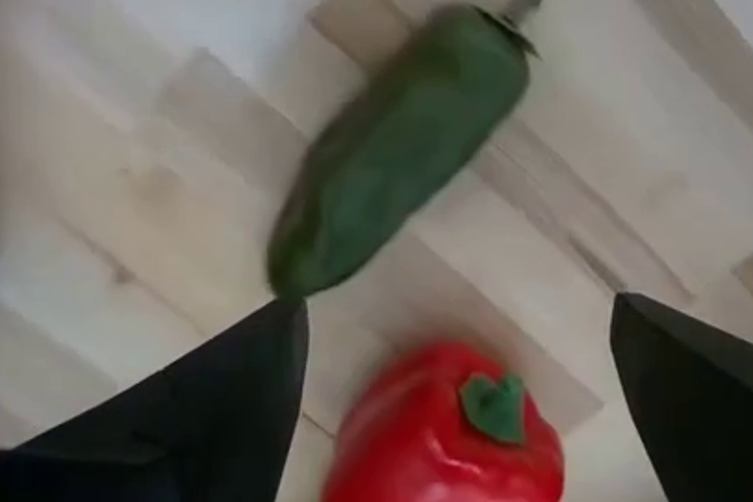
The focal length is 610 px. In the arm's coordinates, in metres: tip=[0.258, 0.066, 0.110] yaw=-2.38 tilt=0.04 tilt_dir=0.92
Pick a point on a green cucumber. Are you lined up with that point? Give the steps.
Green cucumber: at (394, 143)
Spot straight below the gripper: (465, 180)
Gap right in the picture ≈ -0.024 m
Gap up in the picture ≈ 0.011 m
Picture right, in the arm's axes = (cos(yaw), sin(yaw)) = (cos(-2.38), sin(-2.38)) = (-0.724, -0.690)
Picture up, in the arm's axes = (-sin(yaw), cos(yaw)) = (0.690, -0.724)
Move = gap right · picture right + gap up · picture up = -0.024 · (-0.724, -0.690) + 0.011 · (0.690, -0.724) = (0.025, 0.009) m
New position = tip + move = (0.258, 0.066) + (0.025, 0.009) = (0.283, 0.075) m
Length of the move = √(0.025² + 0.009²) = 0.027 m
Lined up (within 0.02 m)? 0.027 ≥ 0.02, so no
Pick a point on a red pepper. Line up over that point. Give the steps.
Red pepper: at (440, 462)
Spot straight below the gripper: (465, 180)
Gap right in the picture ≈ -0.007 m
Gap up in the picture ≈ -0.081 m
Picture right, in the arm's axes = (cos(yaw), sin(yaw)) = (cos(-2.38), sin(-2.38)) = (-0.724, -0.690)
Picture up, in the arm's axes = (-sin(yaw), cos(yaw)) = (0.690, -0.724)
Move = gap right · picture right + gap up · picture up = -0.007 · (-0.724, -0.690) + (-0.081) · (0.690, -0.724) = (-0.051, 0.063) m
New position = tip + move = (0.258, 0.066) + (-0.051, 0.063) = (0.207, 0.129) m
Length of the move = √((-0.051)² + 0.063²) = 0.081 m
Lined up before moving (within 0.02 m)? 0.081 ≥ 0.02, so no
